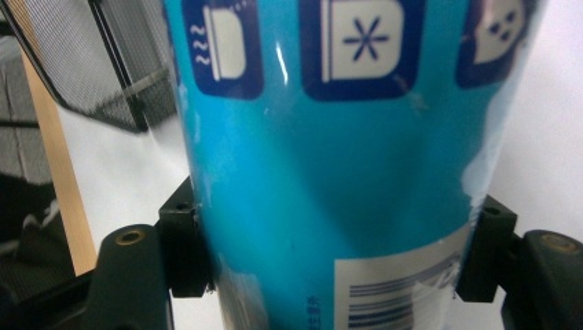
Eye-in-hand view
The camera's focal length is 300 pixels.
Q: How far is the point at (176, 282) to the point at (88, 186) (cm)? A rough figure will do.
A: 20cm
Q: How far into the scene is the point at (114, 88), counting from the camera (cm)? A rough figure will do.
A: 24cm
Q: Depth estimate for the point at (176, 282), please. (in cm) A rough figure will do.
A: 8cm
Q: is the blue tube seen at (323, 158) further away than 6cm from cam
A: no
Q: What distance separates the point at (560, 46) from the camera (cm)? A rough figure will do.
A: 19cm
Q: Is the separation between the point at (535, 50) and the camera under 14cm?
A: no
